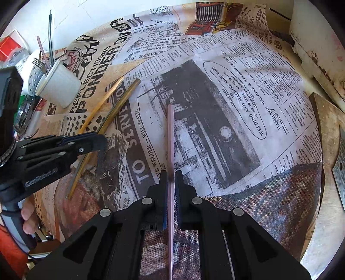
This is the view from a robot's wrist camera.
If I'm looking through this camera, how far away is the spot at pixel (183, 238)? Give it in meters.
0.115 m
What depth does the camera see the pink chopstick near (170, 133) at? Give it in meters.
0.145 m
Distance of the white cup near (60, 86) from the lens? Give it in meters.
0.190 m
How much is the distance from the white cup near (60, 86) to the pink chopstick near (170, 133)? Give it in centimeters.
25.5 cm
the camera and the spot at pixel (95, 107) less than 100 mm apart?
nope
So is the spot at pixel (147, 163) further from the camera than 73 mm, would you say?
yep
